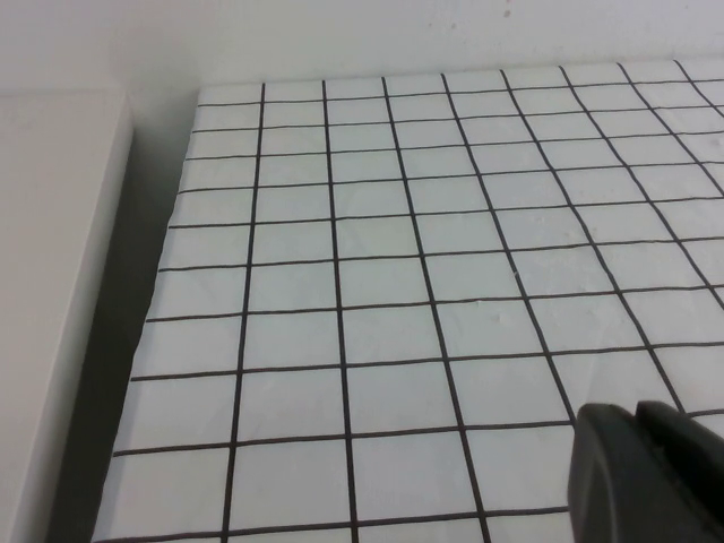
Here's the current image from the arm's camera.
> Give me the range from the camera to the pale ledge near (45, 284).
Roughly 15 in.
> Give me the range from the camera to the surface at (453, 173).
Roughly 19 in.
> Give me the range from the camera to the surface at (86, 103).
Roughly 22 in.
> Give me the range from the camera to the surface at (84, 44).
Roughly 22 in.
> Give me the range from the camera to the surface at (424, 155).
Roughly 20 in.
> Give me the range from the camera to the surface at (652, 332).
Roughly 14 in.
